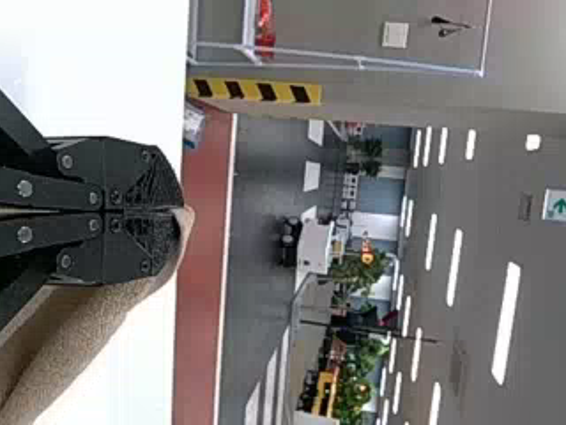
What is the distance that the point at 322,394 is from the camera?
827.7cm

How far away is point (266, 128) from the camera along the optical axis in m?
4.103

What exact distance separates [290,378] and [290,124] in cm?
472.6

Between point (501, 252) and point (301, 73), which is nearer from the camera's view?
point (301, 73)

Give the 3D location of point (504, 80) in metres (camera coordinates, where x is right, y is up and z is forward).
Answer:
(1.114, 0.662, 1.829)

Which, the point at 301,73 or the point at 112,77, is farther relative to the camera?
the point at 301,73

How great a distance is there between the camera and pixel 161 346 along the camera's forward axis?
0.640 m

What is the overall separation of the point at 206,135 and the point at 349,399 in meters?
9.136

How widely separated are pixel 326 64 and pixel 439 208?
6596 mm

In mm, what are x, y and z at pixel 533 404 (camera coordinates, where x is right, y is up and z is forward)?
(2107, -1620, 3053)

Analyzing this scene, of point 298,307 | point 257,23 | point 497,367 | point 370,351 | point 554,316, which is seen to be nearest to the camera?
point 257,23

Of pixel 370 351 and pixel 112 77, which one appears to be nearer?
pixel 112 77

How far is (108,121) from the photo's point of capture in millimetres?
476

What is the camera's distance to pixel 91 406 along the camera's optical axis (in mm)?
494

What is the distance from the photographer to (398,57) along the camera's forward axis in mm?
1947

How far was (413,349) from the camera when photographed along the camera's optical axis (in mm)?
8890

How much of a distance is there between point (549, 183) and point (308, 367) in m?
7.631

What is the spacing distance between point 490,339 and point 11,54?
16.135 feet

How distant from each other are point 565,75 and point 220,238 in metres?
2.475

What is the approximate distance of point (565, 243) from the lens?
283.8 cm

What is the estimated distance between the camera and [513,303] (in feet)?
12.035

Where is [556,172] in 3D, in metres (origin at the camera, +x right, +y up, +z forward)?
(2.344, 0.341, 3.095)

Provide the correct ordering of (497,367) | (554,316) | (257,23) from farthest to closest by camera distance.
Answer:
(497,367) > (554,316) > (257,23)
